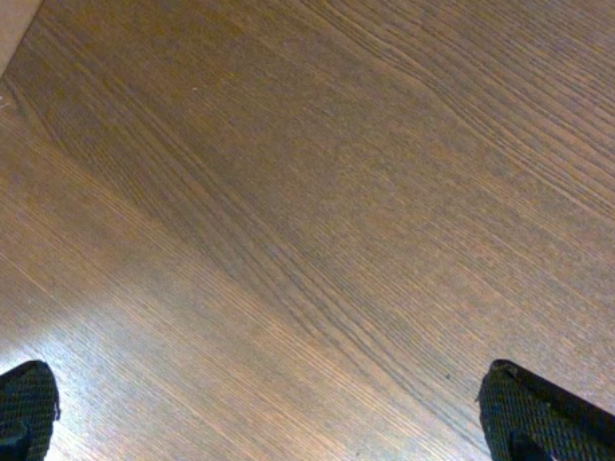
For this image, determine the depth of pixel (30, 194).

31.1 cm

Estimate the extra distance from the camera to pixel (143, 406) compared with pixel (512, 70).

4.3 cm

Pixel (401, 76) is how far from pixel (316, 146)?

6.9 cm

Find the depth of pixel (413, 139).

28.1 cm

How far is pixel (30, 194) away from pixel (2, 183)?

2.6 cm

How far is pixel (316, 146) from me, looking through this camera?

28.7 cm

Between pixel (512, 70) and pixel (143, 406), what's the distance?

34.0 cm

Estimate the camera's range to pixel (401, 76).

27.9 cm

